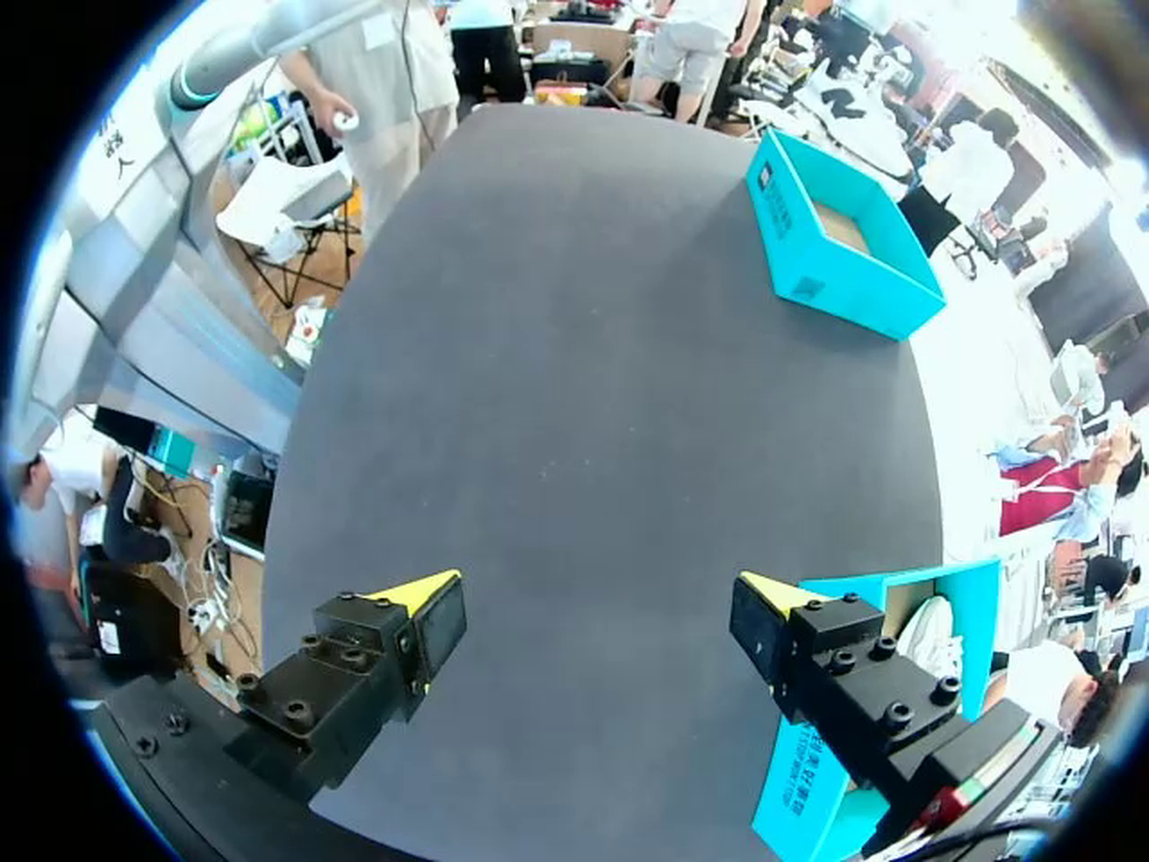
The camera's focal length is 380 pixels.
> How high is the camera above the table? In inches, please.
15.1 inches.
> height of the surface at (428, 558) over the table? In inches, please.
0.0 inches.
